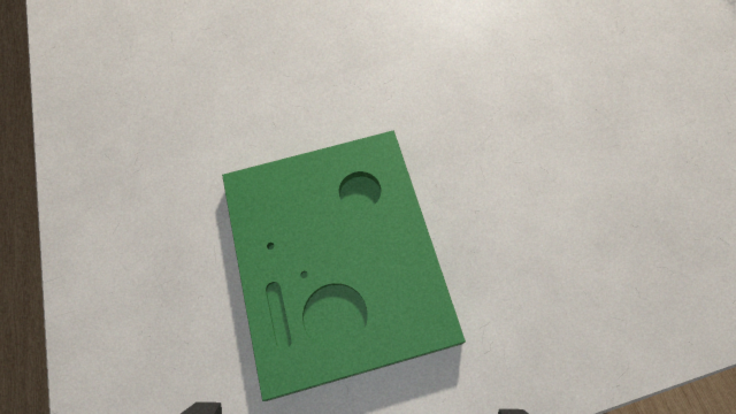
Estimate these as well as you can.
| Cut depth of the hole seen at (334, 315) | 0.5 centimeters |
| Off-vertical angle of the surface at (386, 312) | 90° |
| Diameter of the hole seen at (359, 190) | 3.1 centimeters |
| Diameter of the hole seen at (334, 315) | 4.3 centimeters |
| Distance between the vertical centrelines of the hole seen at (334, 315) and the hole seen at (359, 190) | 9.2 centimeters |
